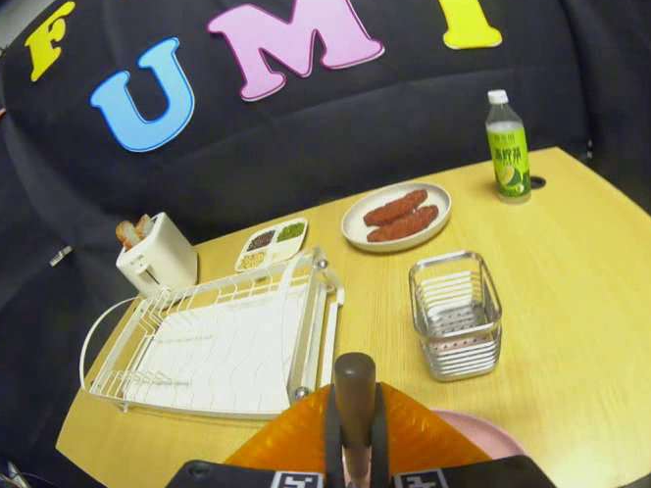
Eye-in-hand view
[request] Which sits closer to the camera, the green-labelled bottle near x=508, y=149 or the white toaster near x=156, y=255, in this frame?
[reply] green-labelled bottle
[request] Tell me the distance between the pink plate near x=490, y=431 and the white dish rack near x=214, y=345. (Unit: cm)
[reply] 41.3
[request] Guess how far the wooden table near x=606, y=314 is from the lens. (Unit: cm)
[reply] 23.3
[request] Does the pink plate near x=490, y=431 appear closer to the camera than the spot at pixel x=273, y=174 in this picture?
[reply] yes
[request] What's the distance between the spot at pixel x=396, y=485 and the white toaster near x=156, y=255 (cm)?
[reply] 64.6
